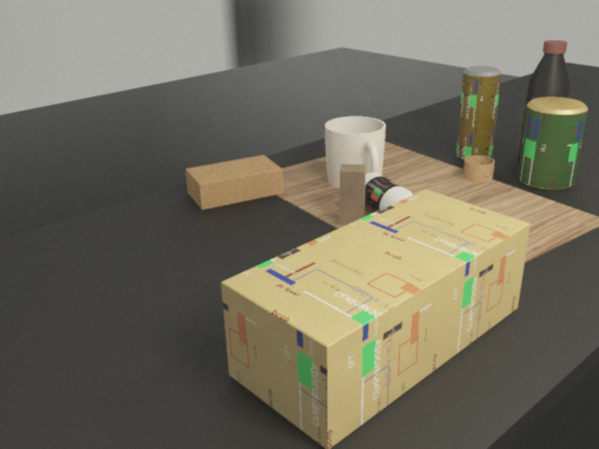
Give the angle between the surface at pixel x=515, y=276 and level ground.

90 degrees

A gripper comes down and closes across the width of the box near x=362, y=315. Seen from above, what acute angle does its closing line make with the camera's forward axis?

43 degrees

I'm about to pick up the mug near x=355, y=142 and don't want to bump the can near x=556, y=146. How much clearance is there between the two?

0.184 m

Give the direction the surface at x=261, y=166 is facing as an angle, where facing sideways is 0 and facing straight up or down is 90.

90 degrees

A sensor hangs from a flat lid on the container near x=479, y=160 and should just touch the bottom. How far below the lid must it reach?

0.019 m

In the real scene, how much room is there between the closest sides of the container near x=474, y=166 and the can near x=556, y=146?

0.033 m

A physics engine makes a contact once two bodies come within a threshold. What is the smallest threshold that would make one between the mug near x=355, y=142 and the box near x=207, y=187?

0.067 m

